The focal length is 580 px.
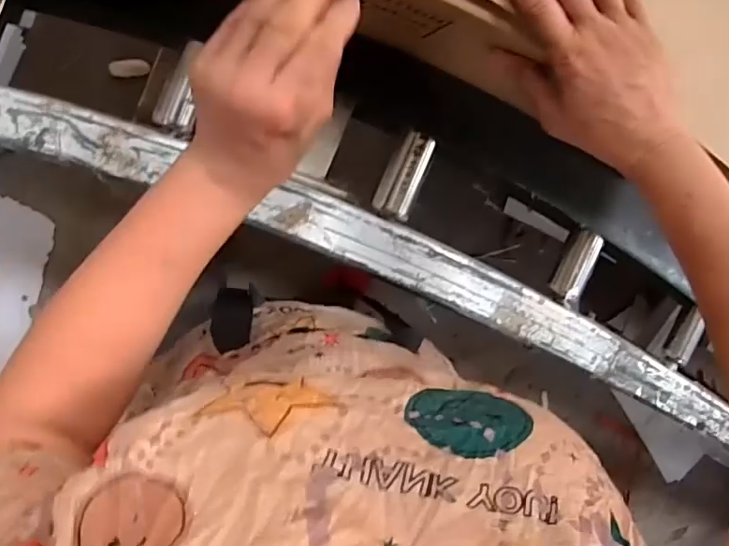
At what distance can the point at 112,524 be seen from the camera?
0.176 meters

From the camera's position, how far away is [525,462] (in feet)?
0.687

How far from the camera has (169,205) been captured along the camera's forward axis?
308mm

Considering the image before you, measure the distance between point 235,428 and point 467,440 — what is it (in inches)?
3.59

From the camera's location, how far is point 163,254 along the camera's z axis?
311mm

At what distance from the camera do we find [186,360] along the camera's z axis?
437 millimetres

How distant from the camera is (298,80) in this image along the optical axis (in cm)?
27.2

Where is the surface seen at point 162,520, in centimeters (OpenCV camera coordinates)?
(-6.7, 8.4, 17.4)

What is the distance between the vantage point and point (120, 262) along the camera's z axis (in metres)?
0.297

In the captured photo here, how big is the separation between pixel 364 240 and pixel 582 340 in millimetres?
255

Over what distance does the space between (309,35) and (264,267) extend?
39.65 inches

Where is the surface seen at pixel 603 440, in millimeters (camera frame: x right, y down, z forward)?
(776, 490, 1661)

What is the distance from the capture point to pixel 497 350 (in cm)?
148.2

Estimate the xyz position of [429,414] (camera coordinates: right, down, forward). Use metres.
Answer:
(0.028, 0.058, 0.235)

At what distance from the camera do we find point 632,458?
171.1cm
